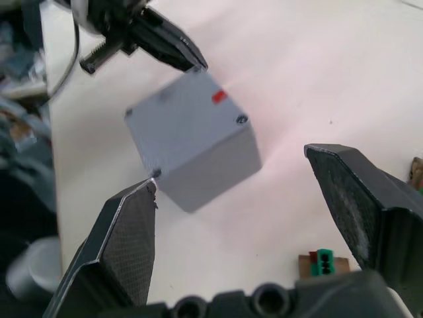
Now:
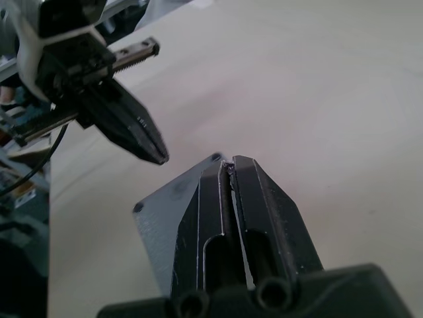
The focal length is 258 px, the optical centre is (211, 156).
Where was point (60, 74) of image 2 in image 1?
moved
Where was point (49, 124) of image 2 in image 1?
moved
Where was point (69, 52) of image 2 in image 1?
out of view
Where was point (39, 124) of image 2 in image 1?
moved
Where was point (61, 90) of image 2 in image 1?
moved
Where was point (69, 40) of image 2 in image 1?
out of view
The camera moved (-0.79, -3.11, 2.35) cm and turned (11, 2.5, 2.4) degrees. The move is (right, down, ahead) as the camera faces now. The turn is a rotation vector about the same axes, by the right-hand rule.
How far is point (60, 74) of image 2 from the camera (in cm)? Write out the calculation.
In image 1: it moved, so can't triangulate
Depth ≈ 15.9 cm
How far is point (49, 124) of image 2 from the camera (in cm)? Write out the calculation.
In image 1: it moved, so can't triangulate
Depth ≈ 17.0 cm
